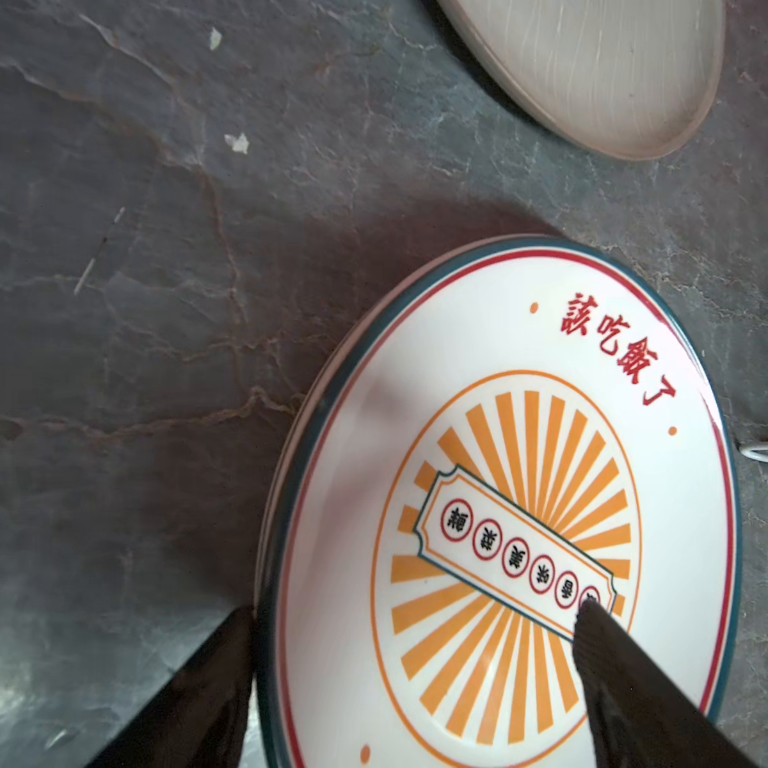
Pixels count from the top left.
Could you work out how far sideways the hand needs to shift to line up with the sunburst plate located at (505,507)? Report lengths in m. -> 0.032 to the right
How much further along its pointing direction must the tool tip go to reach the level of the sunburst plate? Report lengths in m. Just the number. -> 0.056
